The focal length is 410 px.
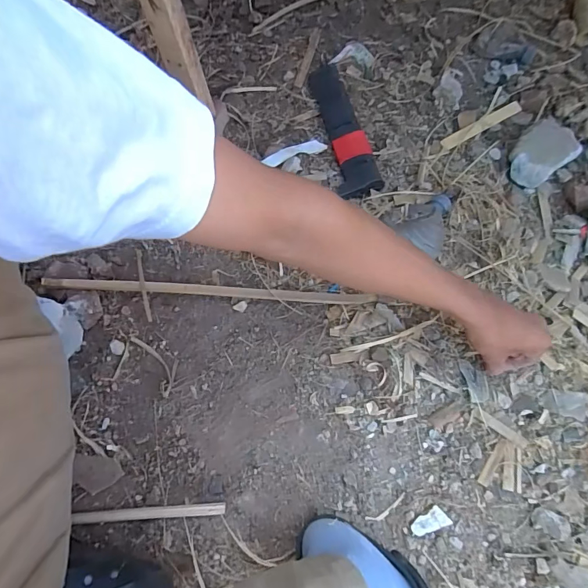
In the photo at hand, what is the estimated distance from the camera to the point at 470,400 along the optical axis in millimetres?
547

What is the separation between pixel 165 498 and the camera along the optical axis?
503 mm

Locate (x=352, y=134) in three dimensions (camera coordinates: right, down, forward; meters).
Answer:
(0.101, -0.274, 0.699)

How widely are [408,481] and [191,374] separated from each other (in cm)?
32.1

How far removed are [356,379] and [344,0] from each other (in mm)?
801

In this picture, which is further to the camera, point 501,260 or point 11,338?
point 501,260

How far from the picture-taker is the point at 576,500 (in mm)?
499

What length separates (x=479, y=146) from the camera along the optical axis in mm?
728

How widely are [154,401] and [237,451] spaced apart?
0.443 feet

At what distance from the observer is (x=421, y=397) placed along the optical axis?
55.5 cm

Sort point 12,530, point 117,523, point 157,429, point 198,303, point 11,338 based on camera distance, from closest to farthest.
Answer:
1. point 12,530
2. point 11,338
3. point 117,523
4. point 157,429
5. point 198,303

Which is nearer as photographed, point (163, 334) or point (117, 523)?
point (117, 523)

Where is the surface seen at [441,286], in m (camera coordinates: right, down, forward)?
(0.153, -0.008, 0.424)

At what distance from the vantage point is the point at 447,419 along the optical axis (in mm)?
548

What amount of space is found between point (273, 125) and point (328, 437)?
1.779ft

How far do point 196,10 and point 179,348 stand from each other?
26.74 inches

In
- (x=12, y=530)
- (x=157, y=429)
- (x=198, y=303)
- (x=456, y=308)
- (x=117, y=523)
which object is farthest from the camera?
(x=198, y=303)

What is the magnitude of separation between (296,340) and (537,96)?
64.8 centimetres

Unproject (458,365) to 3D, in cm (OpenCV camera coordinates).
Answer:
(22.9, 10.0, 56.7)

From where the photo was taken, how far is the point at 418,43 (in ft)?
2.701

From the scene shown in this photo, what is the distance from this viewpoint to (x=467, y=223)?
66.8 centimetres

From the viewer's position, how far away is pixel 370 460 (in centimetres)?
52.8

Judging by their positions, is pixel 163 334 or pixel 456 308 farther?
pixel 163 334
